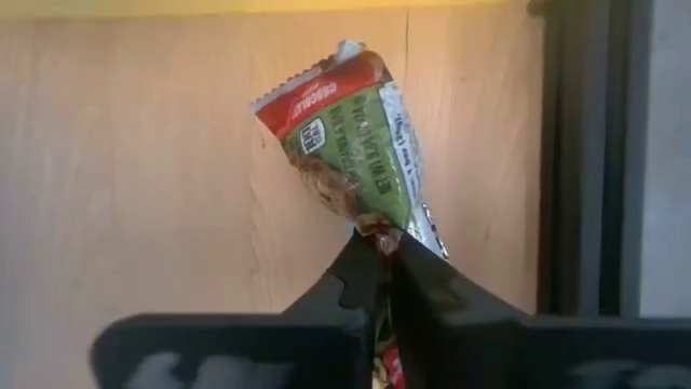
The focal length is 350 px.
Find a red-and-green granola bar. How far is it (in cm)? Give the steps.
Position in the image: (351, 141)
Opposite edges: (321, 199), (414, 135)
Apparent span = √((414 - 321)² + (199 - 135)²) = 113 px
Physical span ≈ 3.1 cm
Depth = focal length × physical span / apparent span = 350 × 3.1 / 113 = 9.6 cm
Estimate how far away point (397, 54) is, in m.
0.115
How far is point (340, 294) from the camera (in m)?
0.066
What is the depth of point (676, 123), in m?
0.114
